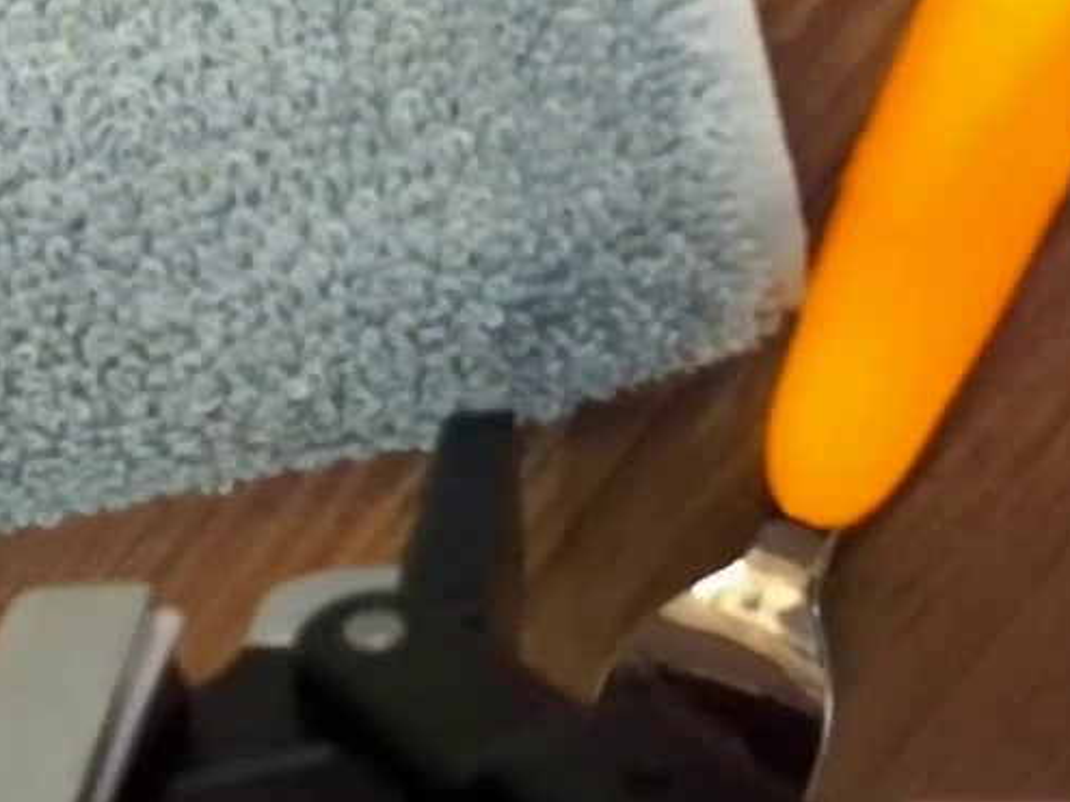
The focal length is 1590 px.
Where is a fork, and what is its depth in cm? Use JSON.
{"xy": [997, 91], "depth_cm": 16.1}
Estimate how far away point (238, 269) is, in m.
0.158
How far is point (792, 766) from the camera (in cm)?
17.5
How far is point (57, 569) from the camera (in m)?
0.184
